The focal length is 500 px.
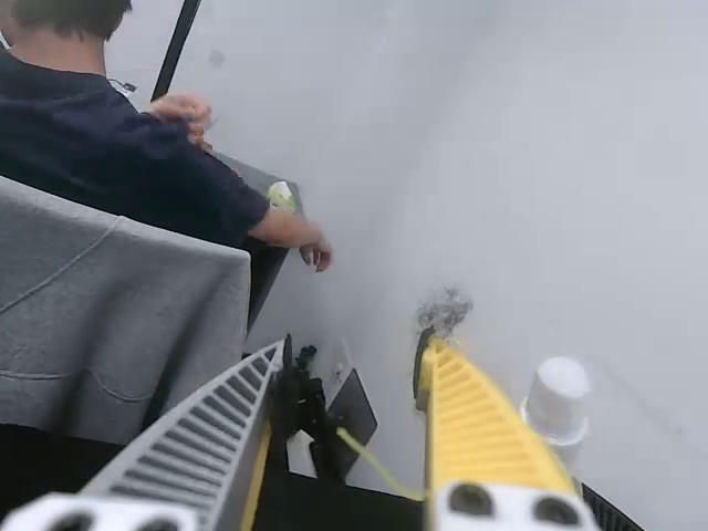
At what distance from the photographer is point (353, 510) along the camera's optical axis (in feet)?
2.098

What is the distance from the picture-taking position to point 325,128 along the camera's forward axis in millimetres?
2698

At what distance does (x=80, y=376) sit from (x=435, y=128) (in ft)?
6.066

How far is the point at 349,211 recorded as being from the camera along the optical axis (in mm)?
2516

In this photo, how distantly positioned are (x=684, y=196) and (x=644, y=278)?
16.2 centimetres

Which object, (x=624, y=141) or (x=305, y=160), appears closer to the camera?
(x=624, y=141)

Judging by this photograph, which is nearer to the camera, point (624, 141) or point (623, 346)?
point (623, 346)

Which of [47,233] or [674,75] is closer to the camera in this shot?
[47,233]

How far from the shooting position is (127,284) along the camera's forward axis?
0.678 m

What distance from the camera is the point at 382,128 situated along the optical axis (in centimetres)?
246.3

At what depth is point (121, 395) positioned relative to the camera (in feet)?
2.351

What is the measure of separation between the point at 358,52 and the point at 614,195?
6.065 ft

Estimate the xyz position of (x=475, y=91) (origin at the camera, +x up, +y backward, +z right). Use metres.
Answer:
(0.661, -1.974, 0.526)

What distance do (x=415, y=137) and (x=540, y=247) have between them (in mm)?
1235

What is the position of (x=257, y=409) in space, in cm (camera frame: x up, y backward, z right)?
(-3.1, -10.5, -1.8)

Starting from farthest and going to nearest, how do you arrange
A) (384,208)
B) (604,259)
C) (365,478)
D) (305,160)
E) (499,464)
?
(305,160) > (384,208) > (365,478) > (604,259) > (499,464)

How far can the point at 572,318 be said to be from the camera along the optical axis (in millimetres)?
1019

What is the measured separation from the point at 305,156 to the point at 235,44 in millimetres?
650

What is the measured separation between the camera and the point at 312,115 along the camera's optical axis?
2674mm

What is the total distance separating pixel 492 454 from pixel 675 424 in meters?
0.825

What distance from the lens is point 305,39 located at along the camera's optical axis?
253.5 cm

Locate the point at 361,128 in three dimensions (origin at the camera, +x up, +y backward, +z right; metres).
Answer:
(0.669, -2.562, 0.103)

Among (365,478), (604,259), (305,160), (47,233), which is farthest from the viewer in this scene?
(305,160)
